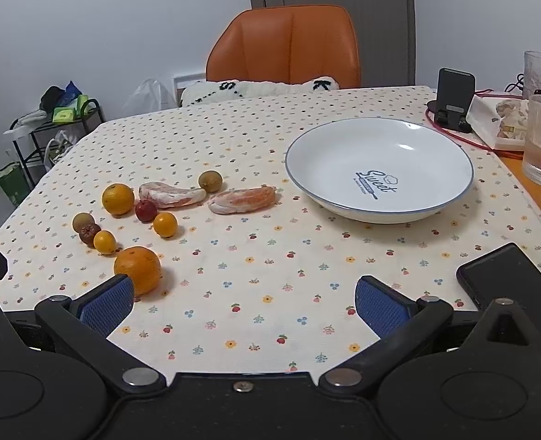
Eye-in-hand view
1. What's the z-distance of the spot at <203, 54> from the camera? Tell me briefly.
The z-distance from the camera to the spot at <203, 54> is 67.1 in.
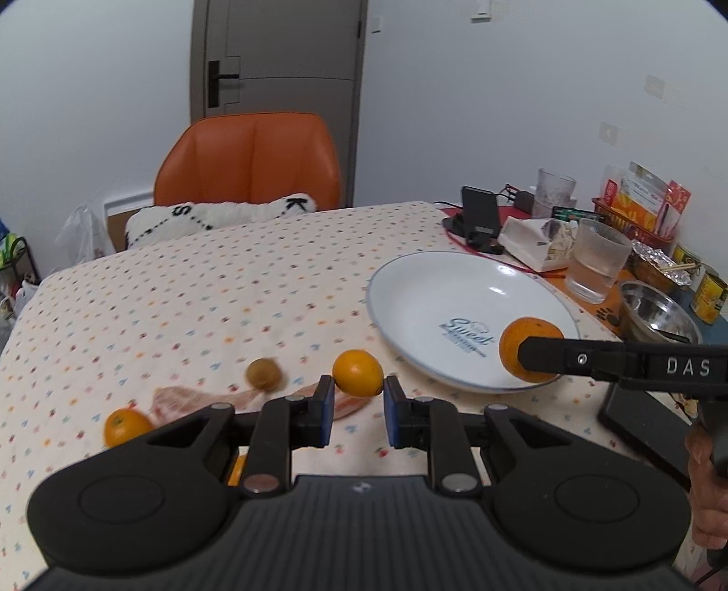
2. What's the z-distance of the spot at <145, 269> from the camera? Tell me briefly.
The z-distance from the camera to the spot at <145, 269> is 15.0 in.
